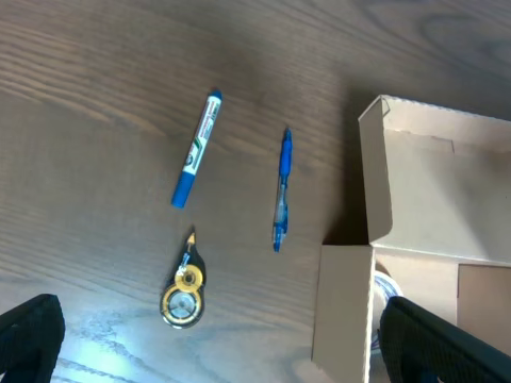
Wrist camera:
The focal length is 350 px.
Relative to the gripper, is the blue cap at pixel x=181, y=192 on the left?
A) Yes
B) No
A
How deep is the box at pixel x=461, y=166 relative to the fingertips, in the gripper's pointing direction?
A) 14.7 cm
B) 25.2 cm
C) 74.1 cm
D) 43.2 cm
B
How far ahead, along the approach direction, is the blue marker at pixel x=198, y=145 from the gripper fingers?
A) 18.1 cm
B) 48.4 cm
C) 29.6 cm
C
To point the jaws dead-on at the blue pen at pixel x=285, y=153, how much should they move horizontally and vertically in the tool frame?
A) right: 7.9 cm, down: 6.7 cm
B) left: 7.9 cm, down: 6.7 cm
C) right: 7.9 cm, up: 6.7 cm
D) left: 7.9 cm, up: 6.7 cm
A
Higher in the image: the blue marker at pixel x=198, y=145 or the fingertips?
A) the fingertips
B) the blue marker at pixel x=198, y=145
B
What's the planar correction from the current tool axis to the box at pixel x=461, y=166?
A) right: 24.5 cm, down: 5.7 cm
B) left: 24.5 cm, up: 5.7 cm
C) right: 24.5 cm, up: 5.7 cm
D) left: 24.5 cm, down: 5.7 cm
A
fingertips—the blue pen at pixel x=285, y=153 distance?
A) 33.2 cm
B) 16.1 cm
A
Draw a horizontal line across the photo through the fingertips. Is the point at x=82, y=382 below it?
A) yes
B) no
A
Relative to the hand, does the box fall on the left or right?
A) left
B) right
B
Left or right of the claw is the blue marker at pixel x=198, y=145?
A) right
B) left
B
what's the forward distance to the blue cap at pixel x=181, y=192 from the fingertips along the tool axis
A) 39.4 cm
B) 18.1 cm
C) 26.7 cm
C
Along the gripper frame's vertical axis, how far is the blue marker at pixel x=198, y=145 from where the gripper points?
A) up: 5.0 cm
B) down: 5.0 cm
B
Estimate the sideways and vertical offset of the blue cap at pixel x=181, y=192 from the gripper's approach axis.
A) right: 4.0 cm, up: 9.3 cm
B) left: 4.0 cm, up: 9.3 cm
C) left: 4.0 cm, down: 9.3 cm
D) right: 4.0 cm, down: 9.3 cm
C
